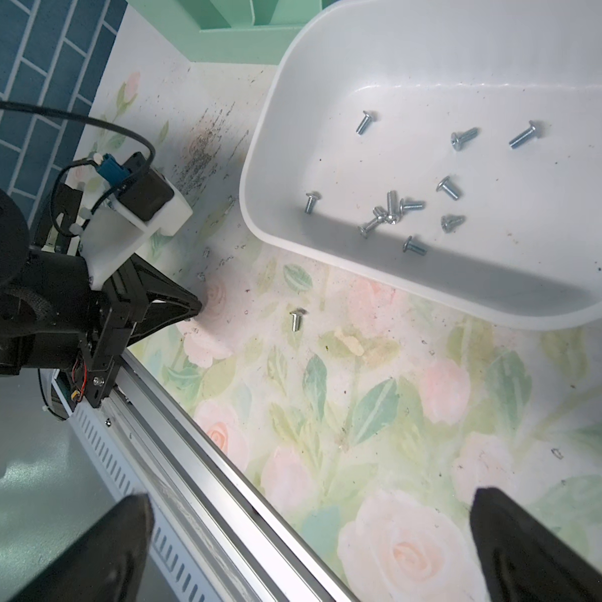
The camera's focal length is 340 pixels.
(1) Looking at the image, how far left or right of the fingertips is the longer screw seen at (530, 132) in millimetres?
Solution: 144 mm to the right
(2) What forward advance puts the fingertips level with the longer screw seen at (530, 132) in millimetres?
Solution: 178 mm
(3) Homework: given the wrist camera view, must the robot's hand move up or down to point directly at the longer screw seen at (530, 132)?
Solution: up
